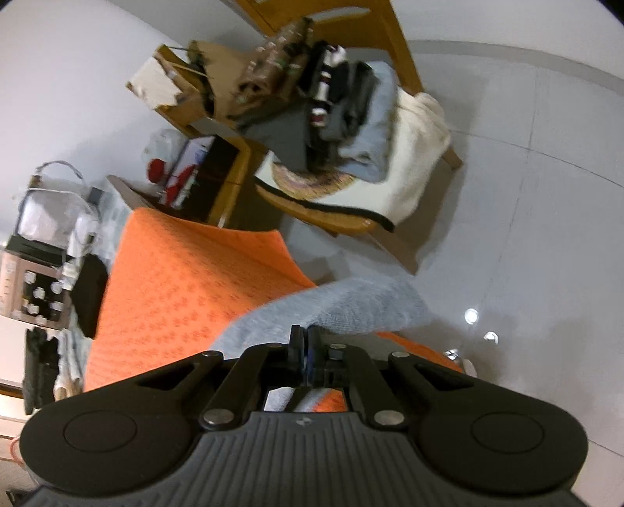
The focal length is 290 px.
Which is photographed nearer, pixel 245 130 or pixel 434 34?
pixel 245 130

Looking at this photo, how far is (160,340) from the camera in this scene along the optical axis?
1.041 ft

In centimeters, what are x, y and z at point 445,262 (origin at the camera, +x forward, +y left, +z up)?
(84.8, -43.7, 0.2)

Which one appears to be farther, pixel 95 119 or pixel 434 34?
pixel 434 34

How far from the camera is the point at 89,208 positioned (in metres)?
0.716

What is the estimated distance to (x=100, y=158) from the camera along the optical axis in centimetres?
92.8

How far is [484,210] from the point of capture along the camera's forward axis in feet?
2.632

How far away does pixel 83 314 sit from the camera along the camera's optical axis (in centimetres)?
52.1

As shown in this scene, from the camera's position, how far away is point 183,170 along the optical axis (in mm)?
966

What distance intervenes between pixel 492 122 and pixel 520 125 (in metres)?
0.115

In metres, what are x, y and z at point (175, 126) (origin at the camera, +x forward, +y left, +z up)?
(1.028, 0.548, 0.573)

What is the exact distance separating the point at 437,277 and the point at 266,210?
0.680 meters

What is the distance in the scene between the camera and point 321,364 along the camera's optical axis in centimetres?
9.6

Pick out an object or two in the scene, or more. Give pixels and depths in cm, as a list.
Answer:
- wooden chair [397, 248]: 76.8 cm
- floor [526, 195]: 72.3 cm

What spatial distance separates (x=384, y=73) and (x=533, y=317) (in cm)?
76.6

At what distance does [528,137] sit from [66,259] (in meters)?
1.785

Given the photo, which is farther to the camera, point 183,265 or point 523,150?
point 523,150

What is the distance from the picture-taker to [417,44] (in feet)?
3.630
